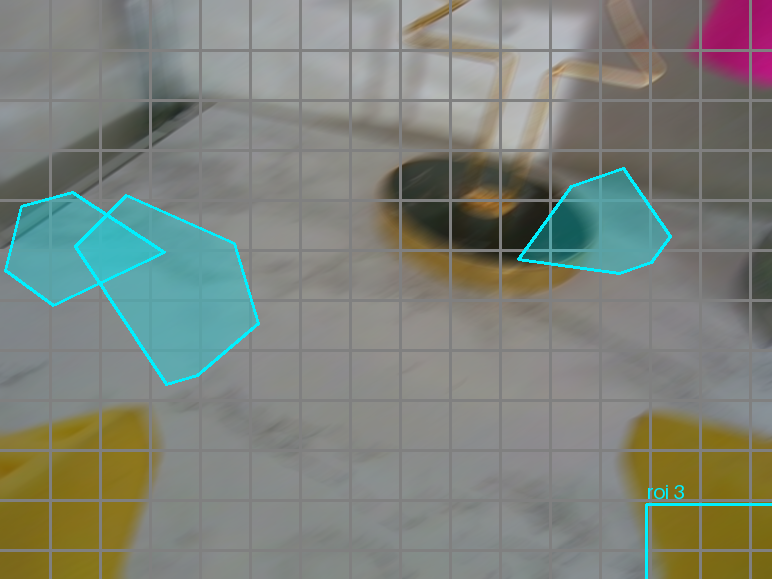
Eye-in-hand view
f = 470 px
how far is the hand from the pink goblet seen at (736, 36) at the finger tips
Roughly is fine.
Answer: The gap is 26 cm.
